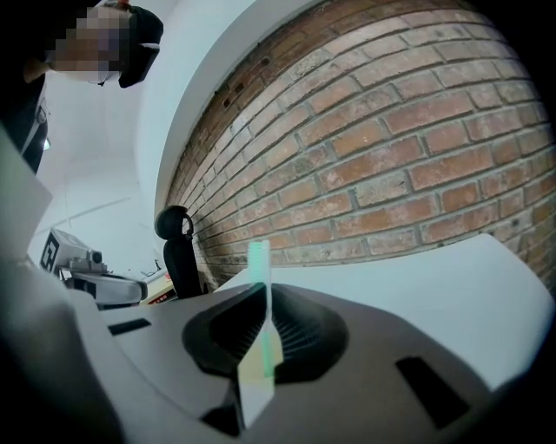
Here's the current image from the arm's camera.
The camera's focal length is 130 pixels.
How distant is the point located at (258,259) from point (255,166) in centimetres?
33.4 cm
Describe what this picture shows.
A wide-angle view shows a pale surface with a dark ribbed piece and a thin upright mint-green and pale strip in front, with a brick wall under a white arch behind and part of a person at the upper left.
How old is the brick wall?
The photo can't tell me that.
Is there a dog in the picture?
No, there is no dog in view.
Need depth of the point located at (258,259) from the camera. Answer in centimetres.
10.6 cm
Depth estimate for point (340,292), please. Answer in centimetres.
25.1 cm
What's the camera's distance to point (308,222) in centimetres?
33.5 cm
